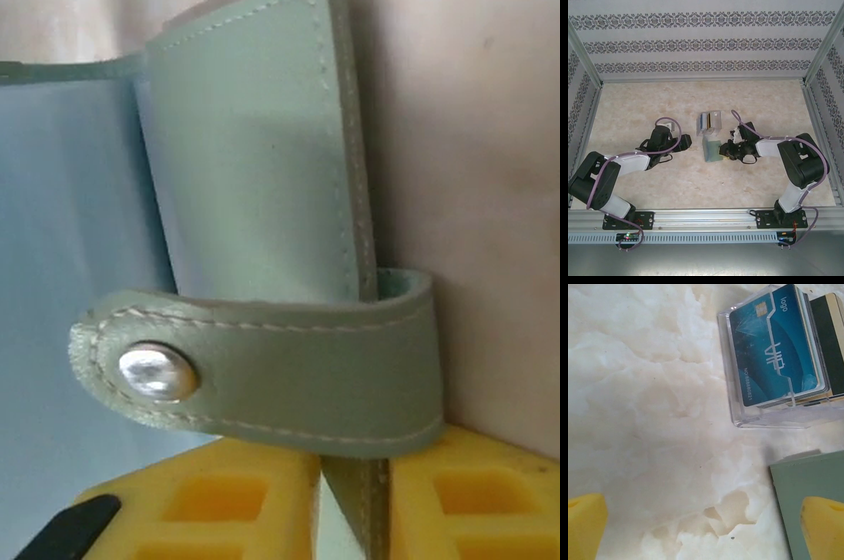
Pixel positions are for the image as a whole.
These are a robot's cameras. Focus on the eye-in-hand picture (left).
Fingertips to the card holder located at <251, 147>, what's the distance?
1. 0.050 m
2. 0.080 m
1
